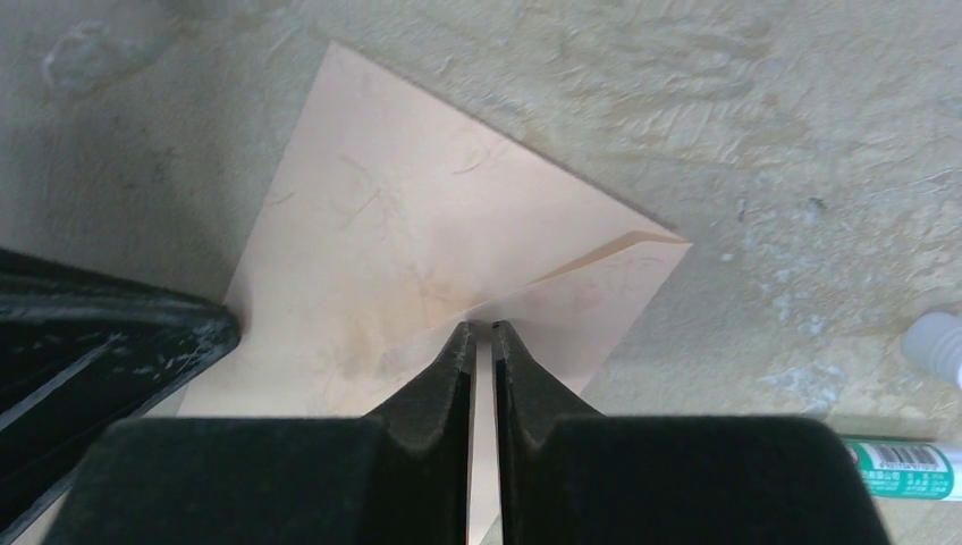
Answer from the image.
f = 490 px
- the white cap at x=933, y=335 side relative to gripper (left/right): right
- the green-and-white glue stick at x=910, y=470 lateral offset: 15 centimetres right
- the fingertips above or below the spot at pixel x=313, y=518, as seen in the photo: above
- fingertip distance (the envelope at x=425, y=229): 4 centimetres
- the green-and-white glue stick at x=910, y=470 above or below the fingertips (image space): below
